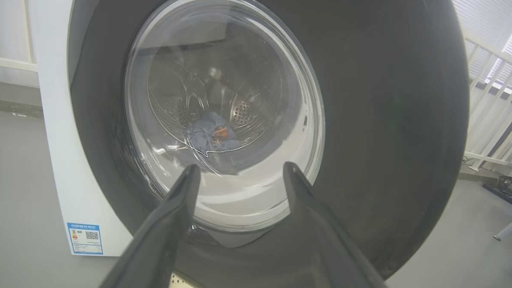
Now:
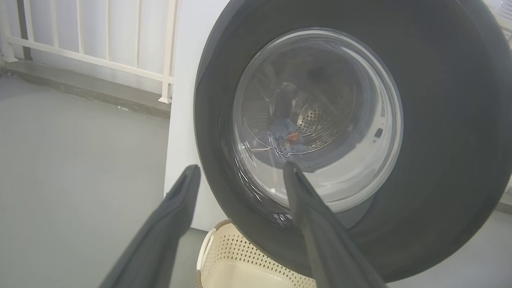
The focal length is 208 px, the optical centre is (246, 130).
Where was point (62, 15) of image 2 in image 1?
out of view
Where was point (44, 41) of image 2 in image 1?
out of view
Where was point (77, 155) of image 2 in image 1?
out of view
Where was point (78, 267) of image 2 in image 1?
out of view
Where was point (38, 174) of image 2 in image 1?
out of view
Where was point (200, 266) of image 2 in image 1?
out of view
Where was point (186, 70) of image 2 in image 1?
[51, 60]
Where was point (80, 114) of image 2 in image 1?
out of view
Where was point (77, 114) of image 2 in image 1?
out of view
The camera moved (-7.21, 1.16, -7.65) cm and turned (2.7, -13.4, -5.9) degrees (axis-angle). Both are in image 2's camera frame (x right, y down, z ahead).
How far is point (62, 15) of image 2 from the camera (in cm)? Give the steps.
Match in image 1: out of view, so can't triangulate
Depth ≈ 108.3 cm
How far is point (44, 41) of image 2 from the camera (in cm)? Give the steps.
Match in image 1: out of view, so can't triangulate
Depth ≈ 116.0 cm
